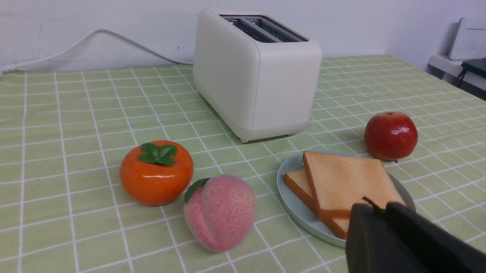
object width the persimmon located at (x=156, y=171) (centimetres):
8.3
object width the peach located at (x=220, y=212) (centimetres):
7.2
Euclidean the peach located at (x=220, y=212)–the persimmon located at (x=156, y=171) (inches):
3.6
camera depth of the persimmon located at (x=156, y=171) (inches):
14.8
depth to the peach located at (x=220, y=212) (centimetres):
33.7
